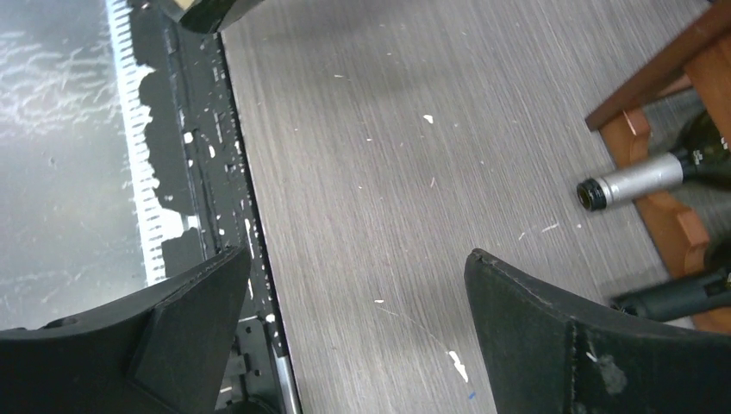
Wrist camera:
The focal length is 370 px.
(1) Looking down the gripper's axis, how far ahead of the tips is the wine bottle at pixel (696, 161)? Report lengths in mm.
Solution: 127
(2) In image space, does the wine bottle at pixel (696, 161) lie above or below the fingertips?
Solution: above
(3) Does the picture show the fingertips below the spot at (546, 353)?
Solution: no
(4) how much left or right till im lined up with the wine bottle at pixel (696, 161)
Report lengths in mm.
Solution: right: 260
